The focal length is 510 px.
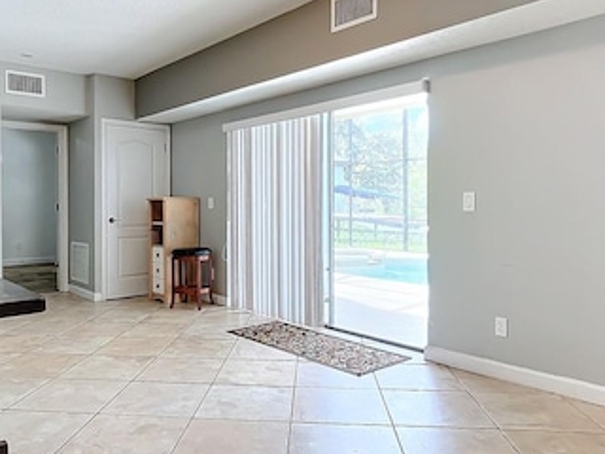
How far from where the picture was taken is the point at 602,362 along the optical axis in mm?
3063

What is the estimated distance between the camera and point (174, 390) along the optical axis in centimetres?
317

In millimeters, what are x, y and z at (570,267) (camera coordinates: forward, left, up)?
(3156, -1550, -231)

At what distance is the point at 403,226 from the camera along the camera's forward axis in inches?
288

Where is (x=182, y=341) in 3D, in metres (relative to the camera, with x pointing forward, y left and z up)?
(4.27, 1.02, -0.95)

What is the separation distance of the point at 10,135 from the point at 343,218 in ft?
19.4

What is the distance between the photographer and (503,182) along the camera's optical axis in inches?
133

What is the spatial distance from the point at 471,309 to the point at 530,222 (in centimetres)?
72

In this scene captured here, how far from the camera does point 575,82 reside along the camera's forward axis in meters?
3.05

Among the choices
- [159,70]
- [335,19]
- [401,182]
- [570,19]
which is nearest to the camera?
[570,19]

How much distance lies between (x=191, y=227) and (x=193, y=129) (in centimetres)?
119

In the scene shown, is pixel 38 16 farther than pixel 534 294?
Yes

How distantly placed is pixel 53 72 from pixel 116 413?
430 cm

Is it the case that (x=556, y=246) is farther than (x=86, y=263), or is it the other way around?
(x=86, y=263)

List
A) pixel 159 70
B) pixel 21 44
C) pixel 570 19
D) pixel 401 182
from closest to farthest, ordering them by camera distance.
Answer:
pixel 570 19
pixel 21 44
pixel 159 70
pixel 401 182

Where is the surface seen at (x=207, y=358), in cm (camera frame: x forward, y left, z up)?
(383, 73, -97)

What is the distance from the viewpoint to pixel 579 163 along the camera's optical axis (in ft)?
10.1

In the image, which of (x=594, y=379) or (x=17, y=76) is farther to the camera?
(x=17, y=76)

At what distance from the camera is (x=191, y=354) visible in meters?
3.91

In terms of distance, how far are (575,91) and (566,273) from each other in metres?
1.06

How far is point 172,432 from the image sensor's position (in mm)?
2609

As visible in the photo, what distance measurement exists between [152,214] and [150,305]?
3.54 feet

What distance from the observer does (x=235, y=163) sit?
17.8 feet
